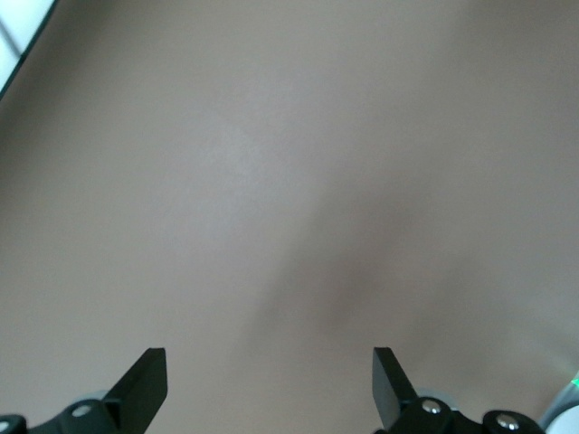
Give the depth of the point at (47, 88) relative to the camera.
[1] 46.5 centimetres
[2] 99.3 centimetres
Answer:
1
Need depth of the point at (277, 222) from the camera.
[1] 90.7 centimetres
[2] 48.8 centimetres
[3] 168.5 centimetres
Answer:
2
If I drew a straight line from the point at (277, 222) to the point at (311, 359), how long would it be?
[1] 20.4 centimetres
[2] 33.4 centimetres
Answer:
1
